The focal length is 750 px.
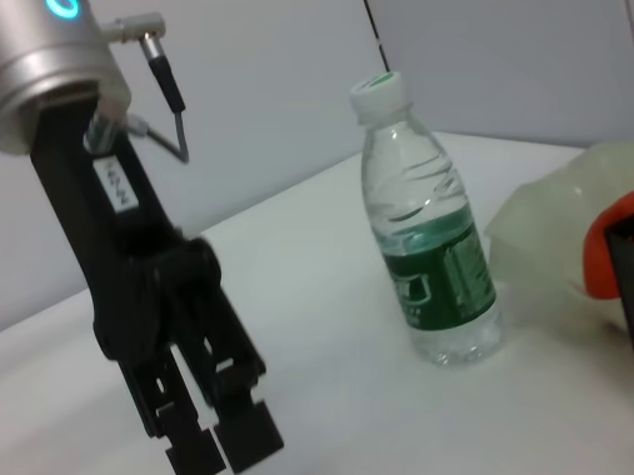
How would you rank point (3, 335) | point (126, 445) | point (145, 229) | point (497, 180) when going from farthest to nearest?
point (3, 335), point (497, 180), point (126, 445), point (145, 229)

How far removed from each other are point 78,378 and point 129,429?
0.14 meters

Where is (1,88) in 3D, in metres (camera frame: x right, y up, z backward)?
(-0.125, 0.059, -0.306)

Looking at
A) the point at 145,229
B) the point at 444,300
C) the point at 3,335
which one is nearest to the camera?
the point at 145,229

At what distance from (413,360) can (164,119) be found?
0.52 m

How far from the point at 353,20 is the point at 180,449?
725 millimetres

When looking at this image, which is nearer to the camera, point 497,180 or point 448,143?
point 497,180

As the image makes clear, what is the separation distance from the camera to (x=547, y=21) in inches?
27.10

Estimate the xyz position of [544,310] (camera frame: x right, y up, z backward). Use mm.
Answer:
(146, -47, -486)

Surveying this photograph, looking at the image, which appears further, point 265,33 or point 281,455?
point 265,33

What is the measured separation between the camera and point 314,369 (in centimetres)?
52.5

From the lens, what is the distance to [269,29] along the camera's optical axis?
0.91 metres

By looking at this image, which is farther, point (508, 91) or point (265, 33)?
point (265, 33)

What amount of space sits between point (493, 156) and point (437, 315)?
0.38m

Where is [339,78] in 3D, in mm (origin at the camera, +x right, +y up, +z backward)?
(28, 201, -958)

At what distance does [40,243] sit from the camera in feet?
2.87

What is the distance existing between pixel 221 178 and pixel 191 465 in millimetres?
634

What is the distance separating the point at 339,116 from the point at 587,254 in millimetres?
570

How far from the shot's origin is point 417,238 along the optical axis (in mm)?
430

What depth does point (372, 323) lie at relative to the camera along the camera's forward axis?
1.821 feet

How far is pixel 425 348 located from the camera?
0.47 metres

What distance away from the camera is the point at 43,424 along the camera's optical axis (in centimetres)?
60.1

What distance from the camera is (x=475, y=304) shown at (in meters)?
0.45
